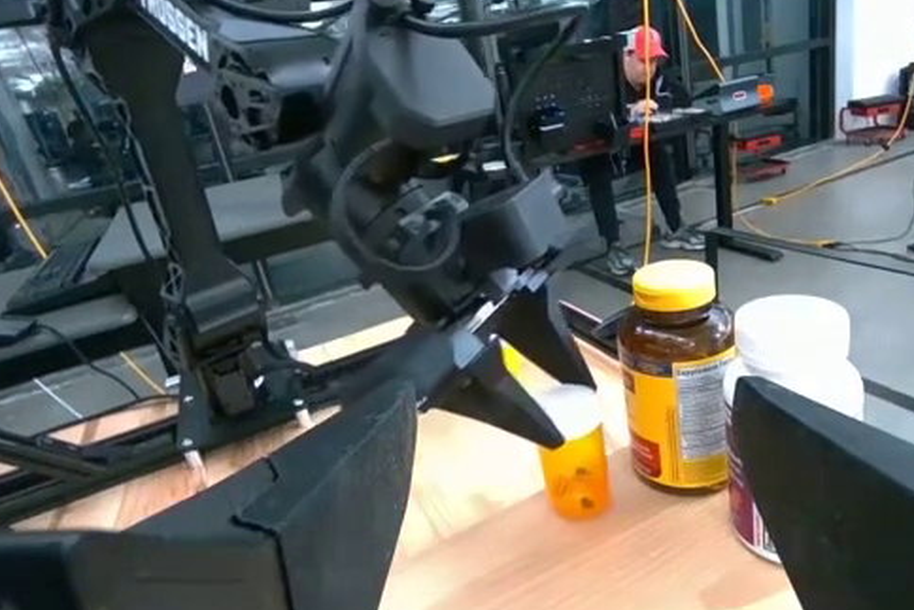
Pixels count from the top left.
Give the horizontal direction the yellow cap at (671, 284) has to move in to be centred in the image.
left

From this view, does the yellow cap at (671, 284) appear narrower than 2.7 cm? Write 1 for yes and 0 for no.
0

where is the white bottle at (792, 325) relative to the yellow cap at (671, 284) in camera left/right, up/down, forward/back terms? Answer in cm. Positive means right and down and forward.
+4.3, +2.1, -6.1

